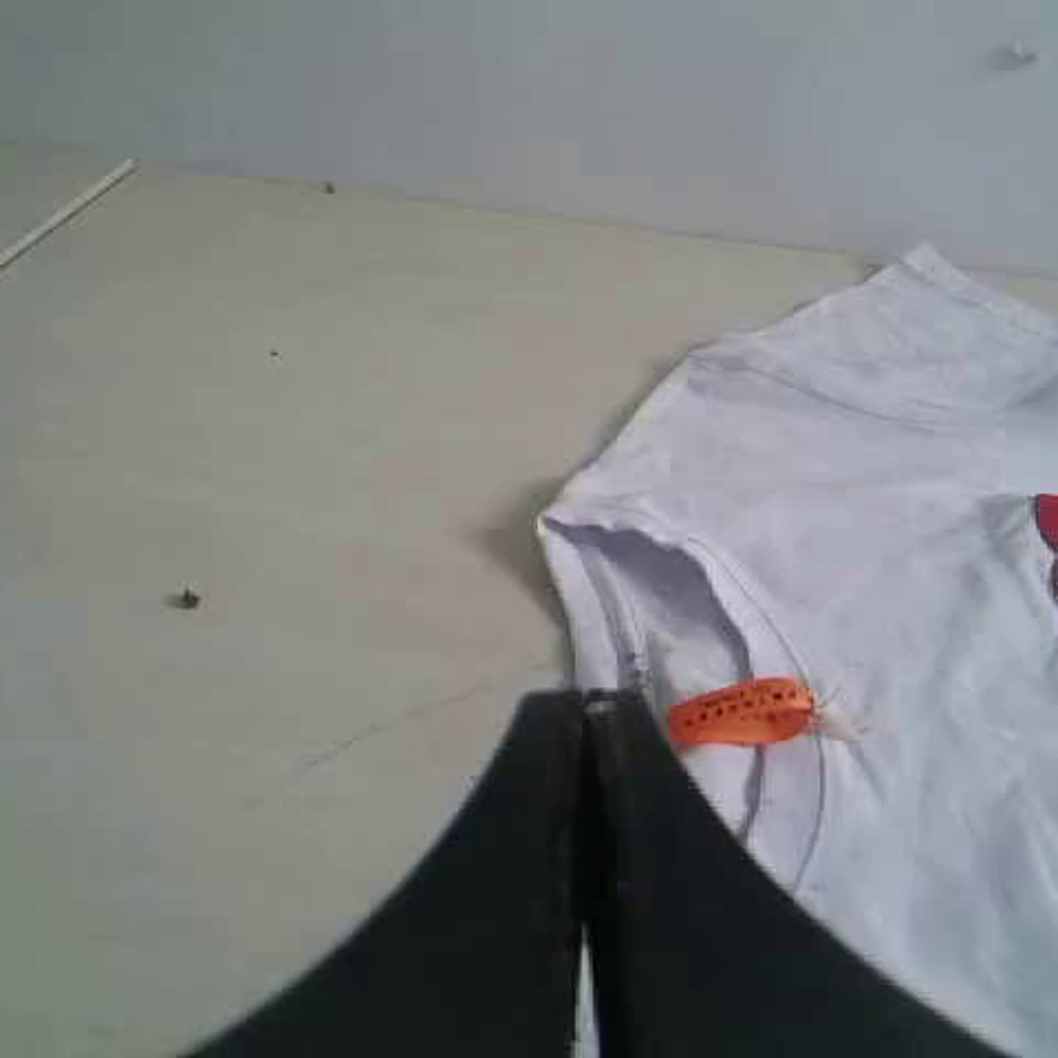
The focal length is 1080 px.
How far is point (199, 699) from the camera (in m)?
0.342
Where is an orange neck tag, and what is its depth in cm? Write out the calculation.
Position in the image: (741, 710)
Edges: (734, 683), (749, 745)
Size in pixels = √((749 − 734)² + (745 − 683)²) = 64 px
Real size ≈ 1.9 cm
Distance from the camera = focal length × real size / size in pixels = 1080 × 1.9 / 64 = 32.1 cm
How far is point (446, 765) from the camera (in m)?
0.329
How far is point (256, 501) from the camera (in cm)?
42.5
